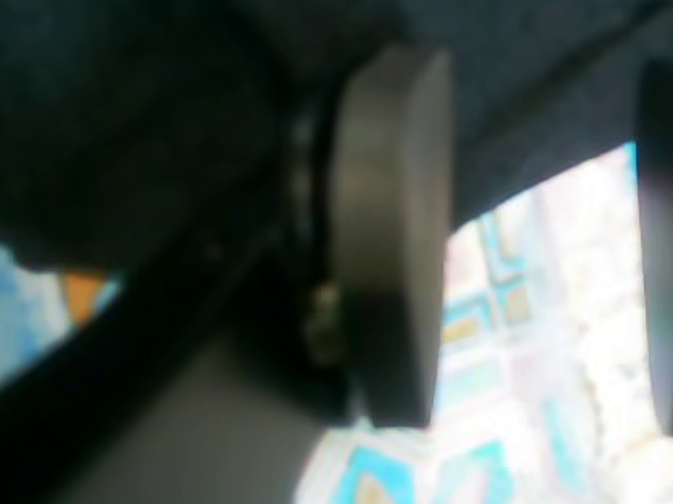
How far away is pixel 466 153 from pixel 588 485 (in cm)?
7.2

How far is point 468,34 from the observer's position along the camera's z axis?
0.549ft

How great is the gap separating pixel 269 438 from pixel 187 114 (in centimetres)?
8.3

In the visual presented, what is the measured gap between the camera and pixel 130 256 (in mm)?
160

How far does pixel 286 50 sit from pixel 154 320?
0.09m

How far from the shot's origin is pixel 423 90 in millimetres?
94

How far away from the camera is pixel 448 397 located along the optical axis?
17.2cm

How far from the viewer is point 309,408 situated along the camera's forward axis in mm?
100

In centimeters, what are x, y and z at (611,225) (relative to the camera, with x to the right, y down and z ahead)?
(5.7, -0.5, 17.5)

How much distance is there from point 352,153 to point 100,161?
0.08 meters

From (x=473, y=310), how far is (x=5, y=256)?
0.267 ft

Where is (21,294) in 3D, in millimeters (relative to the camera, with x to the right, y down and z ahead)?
(-50, 6, 162)

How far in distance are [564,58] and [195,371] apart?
0.12 metres

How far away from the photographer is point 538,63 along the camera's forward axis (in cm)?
16.9

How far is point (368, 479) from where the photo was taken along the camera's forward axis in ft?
0.56

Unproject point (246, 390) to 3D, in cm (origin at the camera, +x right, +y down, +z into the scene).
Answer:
(-0.7, 1.2, 8.4)

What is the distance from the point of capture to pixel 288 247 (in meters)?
0.09

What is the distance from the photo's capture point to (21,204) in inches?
6.19
